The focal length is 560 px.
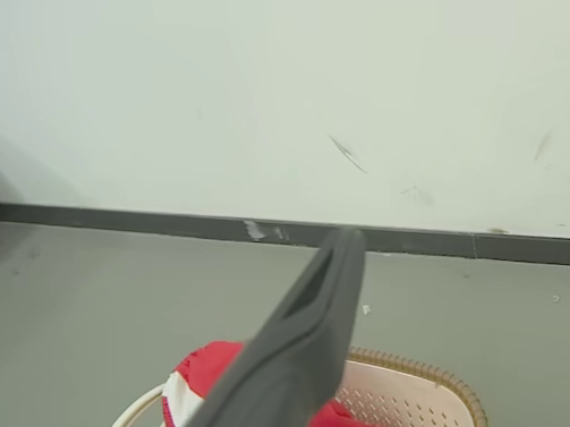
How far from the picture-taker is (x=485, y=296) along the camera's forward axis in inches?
26.57

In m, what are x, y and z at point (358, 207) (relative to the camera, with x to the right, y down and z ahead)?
(0.101, -0.009, 0.771)

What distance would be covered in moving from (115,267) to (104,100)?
26.8 centimetres

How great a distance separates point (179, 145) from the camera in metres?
0.86

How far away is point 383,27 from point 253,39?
6.44 inches

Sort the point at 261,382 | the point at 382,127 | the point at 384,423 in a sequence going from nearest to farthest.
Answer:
the point at 261,382 < the point at 384,423 < the point at 382,127

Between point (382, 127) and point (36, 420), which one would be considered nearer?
point (382, 127)

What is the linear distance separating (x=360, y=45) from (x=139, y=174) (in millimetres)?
461

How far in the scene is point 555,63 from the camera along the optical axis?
20.03 inches

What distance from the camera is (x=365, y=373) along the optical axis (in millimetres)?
490

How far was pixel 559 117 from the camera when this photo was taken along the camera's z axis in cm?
54.1

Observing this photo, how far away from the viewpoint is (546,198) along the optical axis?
2.006 ft

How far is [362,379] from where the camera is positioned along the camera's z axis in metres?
0.50

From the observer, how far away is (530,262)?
68.3 centimetres

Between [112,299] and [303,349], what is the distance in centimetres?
88.2

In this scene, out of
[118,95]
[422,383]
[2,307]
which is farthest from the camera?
[2,307]

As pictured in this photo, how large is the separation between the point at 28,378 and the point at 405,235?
0.53 meters

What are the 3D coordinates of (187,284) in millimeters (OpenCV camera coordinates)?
(-135, 104, 893)

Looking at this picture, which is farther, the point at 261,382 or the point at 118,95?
the point at 118,95

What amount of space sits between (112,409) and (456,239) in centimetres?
46.9

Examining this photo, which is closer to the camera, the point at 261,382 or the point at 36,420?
the point at 261,382

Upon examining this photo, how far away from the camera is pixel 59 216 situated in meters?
1.13

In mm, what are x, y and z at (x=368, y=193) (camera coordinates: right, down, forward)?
(111, -28, 745)
